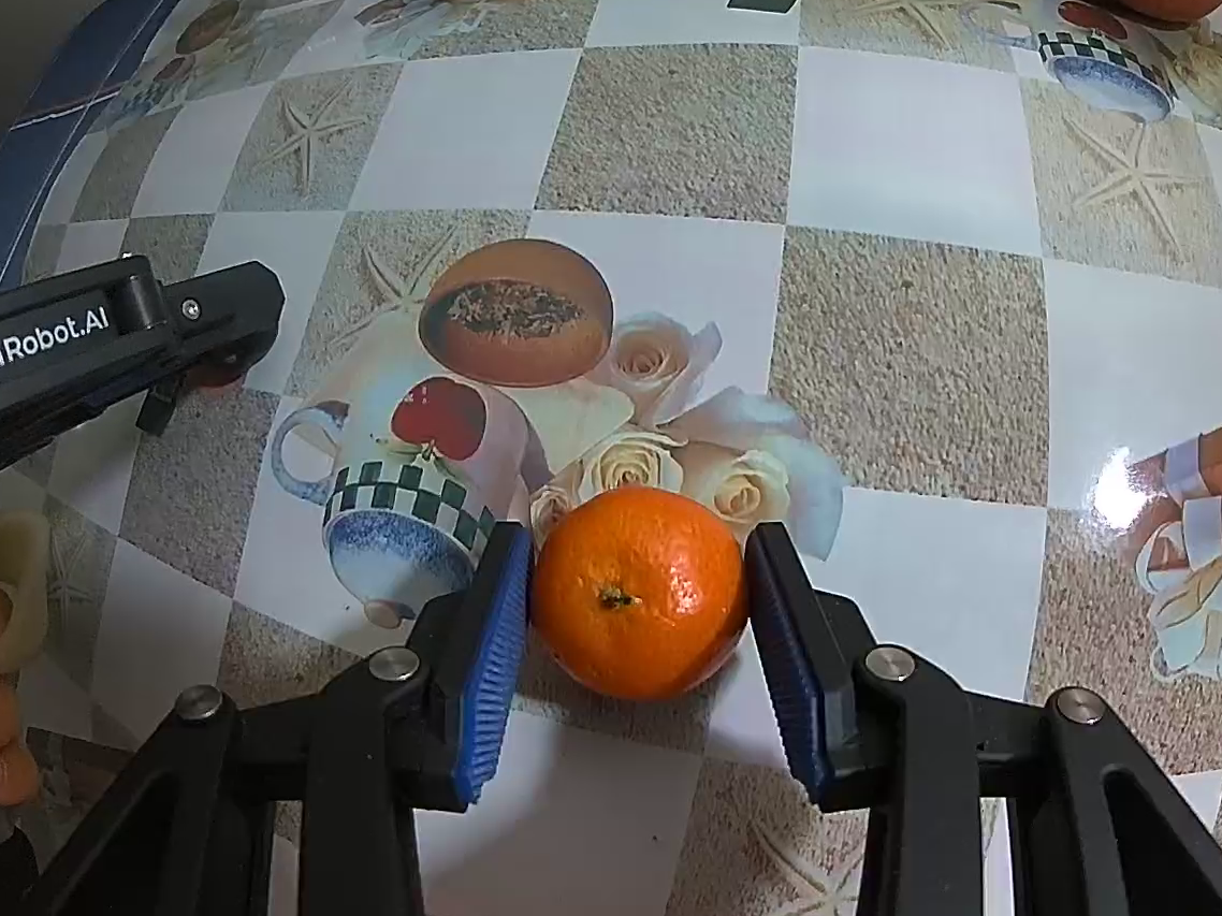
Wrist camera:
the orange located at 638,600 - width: 1.5 in
